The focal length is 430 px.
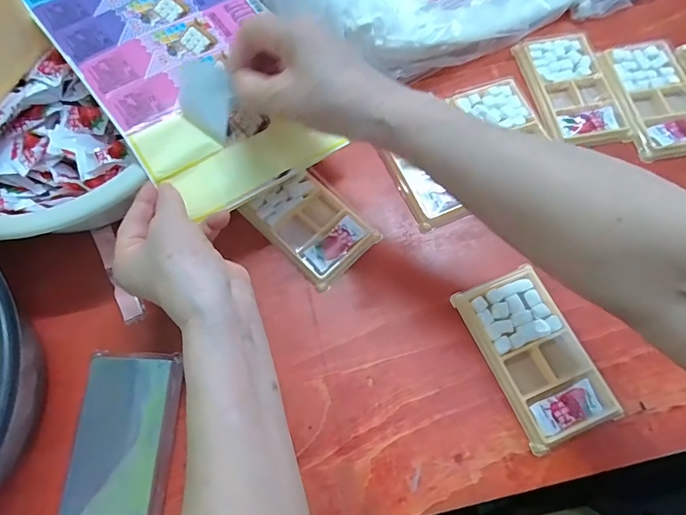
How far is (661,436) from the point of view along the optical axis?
1.170 feet

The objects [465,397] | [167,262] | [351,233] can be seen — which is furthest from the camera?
[351,233]

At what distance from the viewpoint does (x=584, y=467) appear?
1.151ft

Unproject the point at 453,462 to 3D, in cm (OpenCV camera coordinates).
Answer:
(8.6, 16.2, 34.9)

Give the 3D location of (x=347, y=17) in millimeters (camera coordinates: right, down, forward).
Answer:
(3, -226, 409)

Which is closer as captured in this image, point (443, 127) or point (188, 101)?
point (443, 127)

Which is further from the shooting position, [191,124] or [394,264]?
[394,264]

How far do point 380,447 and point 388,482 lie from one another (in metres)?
0.026

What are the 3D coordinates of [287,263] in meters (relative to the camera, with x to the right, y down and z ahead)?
(-0.053, 0.006, 0.405)

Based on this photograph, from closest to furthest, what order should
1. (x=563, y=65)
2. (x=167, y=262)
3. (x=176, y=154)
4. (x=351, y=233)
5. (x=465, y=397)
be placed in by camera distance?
(x=167, y=262) < (x=176, y=154) < (x=465, y=397) < (x=351, y=233) < (x=563, y=65)

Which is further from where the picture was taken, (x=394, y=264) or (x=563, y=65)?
(x=563, y=65)

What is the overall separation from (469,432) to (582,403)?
0.091 m

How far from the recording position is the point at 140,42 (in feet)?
1.141

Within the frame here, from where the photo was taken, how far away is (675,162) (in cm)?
45.0

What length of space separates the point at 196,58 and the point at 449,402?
35.3 cm

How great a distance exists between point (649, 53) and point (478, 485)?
18.67 inches

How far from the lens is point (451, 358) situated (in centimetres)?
37.8

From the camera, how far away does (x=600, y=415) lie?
0.361 metres

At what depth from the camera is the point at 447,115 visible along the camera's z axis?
0.281 m

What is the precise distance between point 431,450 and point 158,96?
354 millimetres

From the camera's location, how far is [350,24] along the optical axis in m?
0.411

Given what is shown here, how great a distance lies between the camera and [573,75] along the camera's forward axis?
477mm

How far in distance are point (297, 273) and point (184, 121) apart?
0.162 meters
